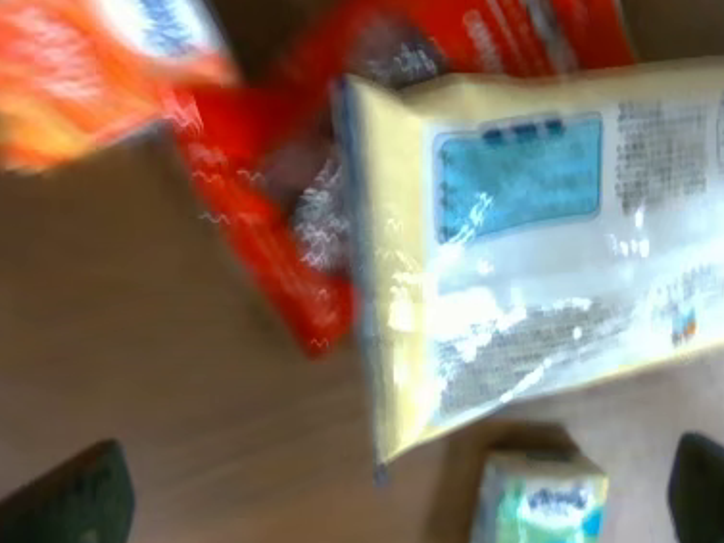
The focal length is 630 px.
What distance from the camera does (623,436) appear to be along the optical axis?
302mm

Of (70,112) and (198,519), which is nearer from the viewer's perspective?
(70,112)

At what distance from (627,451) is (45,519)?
0.956 feet

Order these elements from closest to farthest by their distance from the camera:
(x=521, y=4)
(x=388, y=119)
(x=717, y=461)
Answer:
(x=717, y=461) < (x=388, y=119) < (x=521, y=4)

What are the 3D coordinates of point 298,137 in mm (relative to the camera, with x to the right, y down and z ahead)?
(-21, -45, 209)

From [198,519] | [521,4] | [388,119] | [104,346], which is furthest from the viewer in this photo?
[198,519]

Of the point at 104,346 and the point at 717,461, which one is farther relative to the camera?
the point at 104,346

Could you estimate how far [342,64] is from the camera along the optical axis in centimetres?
19.9

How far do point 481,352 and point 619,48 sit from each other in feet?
0.41

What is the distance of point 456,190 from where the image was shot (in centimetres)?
19.0

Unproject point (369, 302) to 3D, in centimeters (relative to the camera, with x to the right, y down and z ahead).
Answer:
(0.3, 1.0, 20.4)

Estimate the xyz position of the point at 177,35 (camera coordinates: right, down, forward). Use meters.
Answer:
(-0.057, -0.074, 0.195)

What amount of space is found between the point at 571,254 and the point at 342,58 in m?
0.10

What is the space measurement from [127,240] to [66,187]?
0.03 meters

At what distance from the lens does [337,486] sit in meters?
0.29

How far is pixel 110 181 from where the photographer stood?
0.23 meters

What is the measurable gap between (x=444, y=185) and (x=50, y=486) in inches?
5.38

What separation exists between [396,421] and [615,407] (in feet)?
0.43

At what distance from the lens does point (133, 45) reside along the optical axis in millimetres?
194

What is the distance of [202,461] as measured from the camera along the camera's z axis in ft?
0.89

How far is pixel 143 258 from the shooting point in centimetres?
24.2

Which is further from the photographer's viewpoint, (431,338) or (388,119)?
(431,338)

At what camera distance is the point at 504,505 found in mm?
270
